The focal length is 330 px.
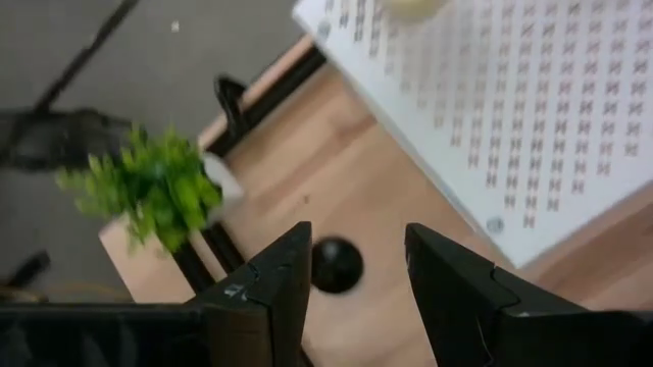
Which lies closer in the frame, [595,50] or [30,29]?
[595,50]

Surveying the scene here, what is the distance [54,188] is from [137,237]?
1.911 metres

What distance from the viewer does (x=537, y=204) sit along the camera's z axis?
19.7 centimetres

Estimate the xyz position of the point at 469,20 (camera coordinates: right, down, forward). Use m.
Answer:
(0.089, -0.105, 0.207)

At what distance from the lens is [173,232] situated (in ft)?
1.033

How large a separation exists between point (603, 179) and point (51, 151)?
1450mm

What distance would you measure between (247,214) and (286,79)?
0.178 metres

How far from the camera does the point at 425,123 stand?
216 millimetres

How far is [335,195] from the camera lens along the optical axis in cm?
39.4

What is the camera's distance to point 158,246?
460 mm

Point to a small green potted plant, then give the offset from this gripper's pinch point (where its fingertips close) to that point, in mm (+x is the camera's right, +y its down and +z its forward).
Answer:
(153, 189), offset (-167, -16, 185)

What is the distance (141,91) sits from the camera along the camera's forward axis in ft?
5.108

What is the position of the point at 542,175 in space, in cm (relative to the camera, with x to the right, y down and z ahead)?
(12.7, -0.6, 19.6)

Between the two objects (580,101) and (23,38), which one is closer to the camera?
(580,101)

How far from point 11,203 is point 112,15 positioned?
1.188 m

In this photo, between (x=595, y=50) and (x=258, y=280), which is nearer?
(x=258, y=280)

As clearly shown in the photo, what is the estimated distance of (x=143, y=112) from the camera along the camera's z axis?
1.553m

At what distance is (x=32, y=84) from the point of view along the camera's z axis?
5.768 feet
